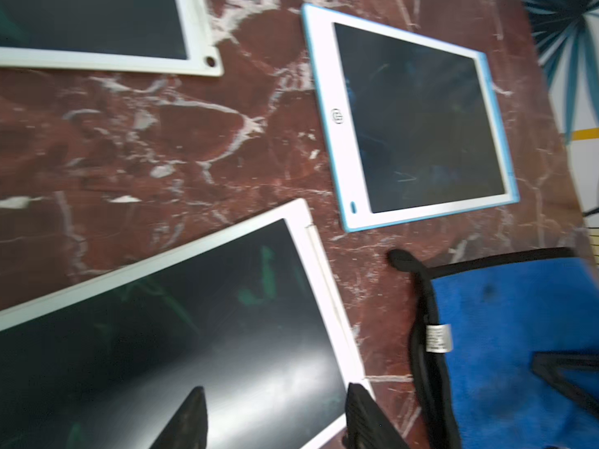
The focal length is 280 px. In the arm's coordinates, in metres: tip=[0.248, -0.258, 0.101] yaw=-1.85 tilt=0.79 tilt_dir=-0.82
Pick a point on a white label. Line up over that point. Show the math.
White label: pixel (437, 331)
Spot straight below the gripper: (213, 351)
Error right in the image ≈ 0.182 m
Error up in the image ≈ 0.002 m
Image right, in the arm's axes = (cos(yaw), sin(yaw)) = (cos(-1.85), sin(-1.85)) = (-0.276, -0.961)
Image up, in the arm's axes = (-sin(yaw), cos(yaw)) = (0.961, -0.276)
Move = error right * image right + error up * image up = 0.182 * (-0.276, -0.961) + 0.002 * (0.961, -0.276) = (-0.048, -0.175) m
Goal = tip + move = (0.248, -0.258) + (-0.048, -0.175) = (0.200, -0.433) m
Length of the move = sqrt((-0.048)^2 + (-0.175)^2) = 0.181 m
Lined up already (within 0.02 m)? 0.181 >= 0.02, so no
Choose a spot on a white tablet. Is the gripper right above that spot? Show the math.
White tablet: pixel (407, 99)
Spot straight below the gripper: (213, 351)
Error right in the image ≈ 0.190 m
Error up in the image ≈ 0.216 m
Image right, in the arm's axes = (cos(yaw), sin(yaw)) = (cos(-1.85), sin(-1.85)) = (-0.276, -0.961)
Image up, in the arm's axes = (-sin(yaw), cos(yaw)) = (0.961, -0.276)
Move = error right * image right + error up * image up = 0.190 * (-0.276, -0.961) + 0.216 * (0.961, -0.276) = (0.155, -0.242) m
Goal = tip + move = (0.248, -0.258) + (0.155, -0.242) = (0.403, -0.500) m
Length of the move = sqrt(0.155^2 + (-0.242)^2) = 0.287 m
Lined up (within 0.02 m)? 0.287 >= 0.02, so no
